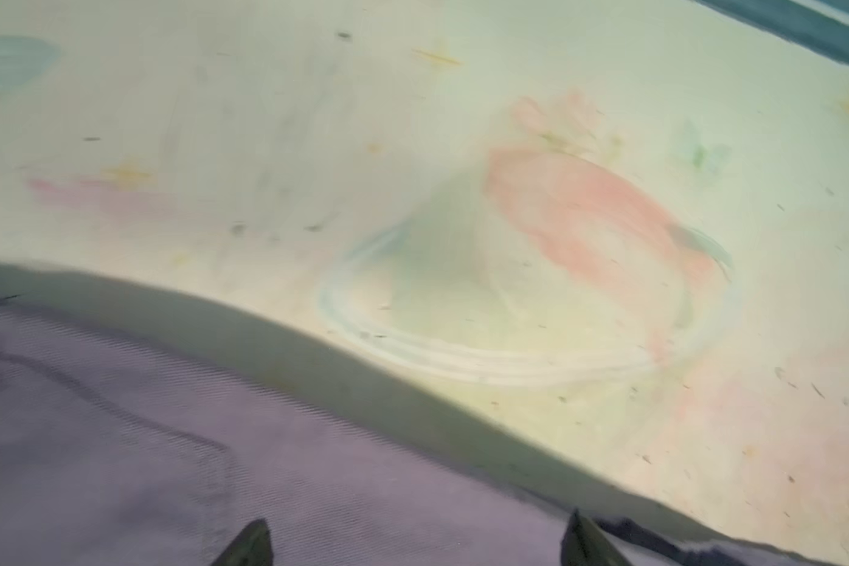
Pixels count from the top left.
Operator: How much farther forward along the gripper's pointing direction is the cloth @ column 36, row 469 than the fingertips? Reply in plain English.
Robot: Projected onto the approach axis, the distance from the fingertips to the cloth @ column 36, row 469 comes to 8.3 cm.
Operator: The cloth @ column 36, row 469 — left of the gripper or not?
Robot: yep
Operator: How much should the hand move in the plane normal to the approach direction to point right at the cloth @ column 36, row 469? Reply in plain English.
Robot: The alignment correction needed for the cloth @ column 36, row 469 in gripper coordinates is 18.2 cm left and 7.0 cm down.
